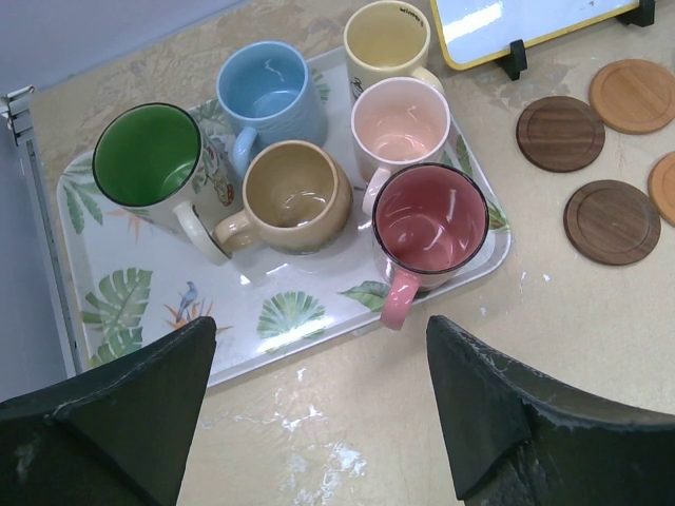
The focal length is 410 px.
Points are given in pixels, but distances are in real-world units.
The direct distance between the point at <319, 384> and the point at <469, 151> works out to 0.283 metres.
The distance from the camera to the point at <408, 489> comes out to 0.375 metres.
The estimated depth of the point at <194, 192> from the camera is 0.355 metres.
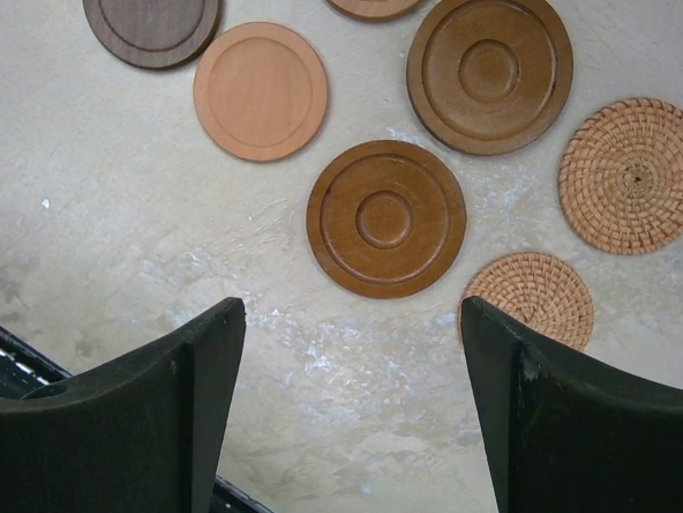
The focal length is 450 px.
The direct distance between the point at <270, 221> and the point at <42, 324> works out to 0.187 metres.
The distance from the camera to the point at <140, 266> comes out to 0.329 metres.
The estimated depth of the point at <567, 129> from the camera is 0.308 metres.
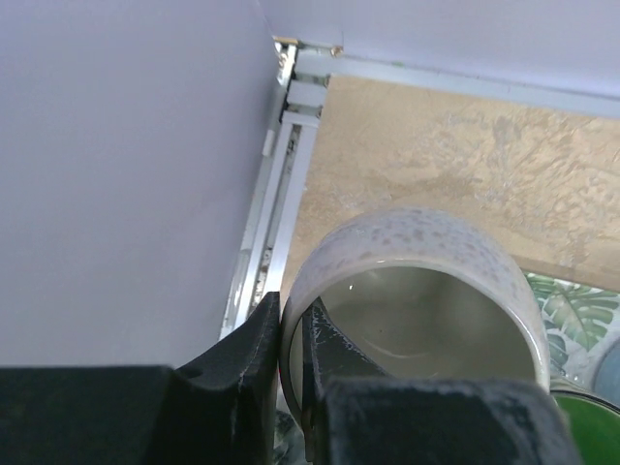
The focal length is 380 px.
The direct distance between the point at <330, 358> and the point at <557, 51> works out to 0.306 metres.
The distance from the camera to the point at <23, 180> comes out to 0.129 metres.
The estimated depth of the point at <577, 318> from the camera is 0.279 metres.
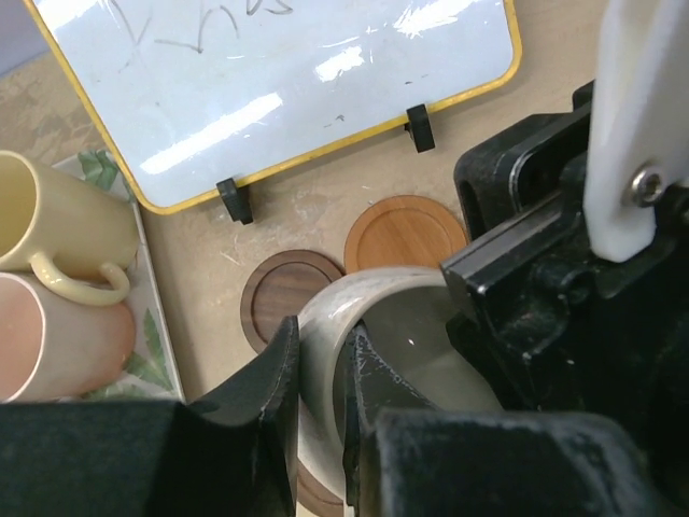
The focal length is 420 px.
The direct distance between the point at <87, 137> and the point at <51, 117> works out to 0.053 metres.
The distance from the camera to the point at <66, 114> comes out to 0.402 metres.
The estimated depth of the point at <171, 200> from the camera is 0.323 metres.
